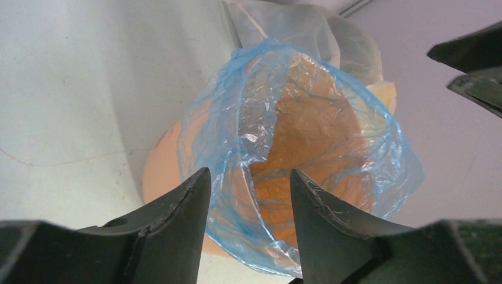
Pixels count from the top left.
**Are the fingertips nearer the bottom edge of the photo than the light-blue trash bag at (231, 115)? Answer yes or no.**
Yes

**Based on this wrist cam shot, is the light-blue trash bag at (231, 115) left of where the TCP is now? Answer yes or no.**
Yes

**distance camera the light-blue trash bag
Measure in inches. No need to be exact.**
8 in

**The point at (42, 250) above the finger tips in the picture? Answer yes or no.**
No

